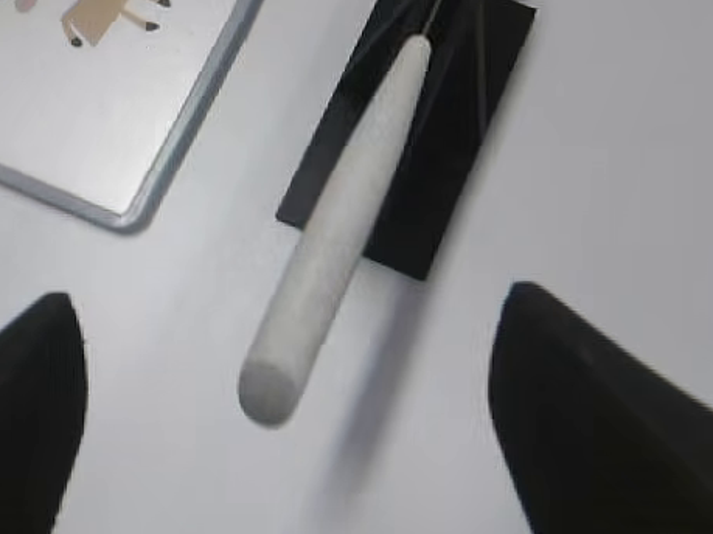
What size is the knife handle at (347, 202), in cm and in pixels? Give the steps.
Real size ≈ 12.9 cm
Edges: (255, 420), (419, 35)
Apparent size = √((419 - 255)² + (420 - 35)²) = 418 px
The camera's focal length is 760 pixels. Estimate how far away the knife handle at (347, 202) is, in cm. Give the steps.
Depth = focal length · real size / apparent size = 760 · 12.9 / 418 = 23.5 cm
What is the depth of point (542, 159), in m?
0.371
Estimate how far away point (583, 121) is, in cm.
37.5
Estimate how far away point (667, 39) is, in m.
0.385
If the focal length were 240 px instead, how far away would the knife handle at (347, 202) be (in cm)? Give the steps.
Depth = focal length · real size / apparent size = 240 · 12.9 / 418 = 7.4 cm
